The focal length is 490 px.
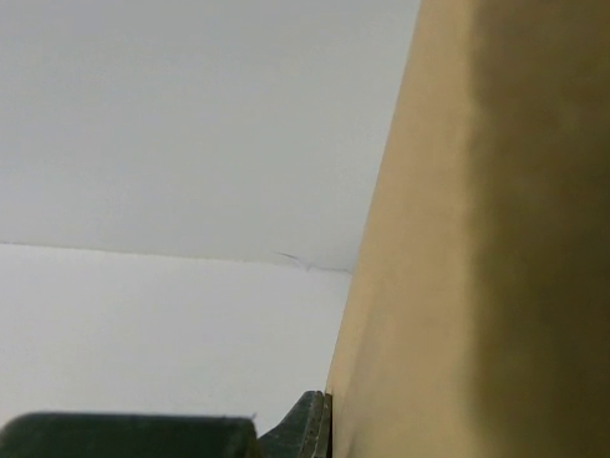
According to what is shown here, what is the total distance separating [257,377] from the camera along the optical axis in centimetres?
79.2

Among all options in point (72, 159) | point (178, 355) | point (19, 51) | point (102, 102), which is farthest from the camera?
point (178, 355)

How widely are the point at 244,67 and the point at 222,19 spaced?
6.3 centimetres

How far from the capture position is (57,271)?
83.0cm

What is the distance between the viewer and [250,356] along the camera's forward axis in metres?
0.810

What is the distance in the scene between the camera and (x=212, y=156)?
2.243ft

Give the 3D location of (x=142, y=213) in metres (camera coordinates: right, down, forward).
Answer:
(-0.251, -0.024, 0.777)

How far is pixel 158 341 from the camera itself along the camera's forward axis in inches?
31.46

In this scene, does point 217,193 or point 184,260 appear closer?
point 217,193

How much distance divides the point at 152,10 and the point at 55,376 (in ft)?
1.785

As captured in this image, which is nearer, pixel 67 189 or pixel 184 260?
pixel 67 189

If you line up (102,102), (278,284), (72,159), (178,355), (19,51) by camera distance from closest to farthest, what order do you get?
1. (19,51)
2. (102,102)
3. (72,159)
4. (178,355)
5. (278,284)

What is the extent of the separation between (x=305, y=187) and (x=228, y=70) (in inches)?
9.06

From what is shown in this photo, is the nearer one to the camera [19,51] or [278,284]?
[19,51]

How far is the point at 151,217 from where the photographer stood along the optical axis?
0.787 metres

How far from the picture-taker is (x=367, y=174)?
72.7 cm

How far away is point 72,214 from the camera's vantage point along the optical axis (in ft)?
2.525

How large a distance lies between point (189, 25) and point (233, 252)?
438 mm

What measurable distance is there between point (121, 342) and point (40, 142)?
32.8cm

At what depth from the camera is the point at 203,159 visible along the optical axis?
68.8cm

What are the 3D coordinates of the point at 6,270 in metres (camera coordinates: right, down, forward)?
(-0.479, 0.067, 0.816)

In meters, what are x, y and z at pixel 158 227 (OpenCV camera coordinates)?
(-0.235, -0.003, 0.809)

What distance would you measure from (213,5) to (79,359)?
21.93 inches
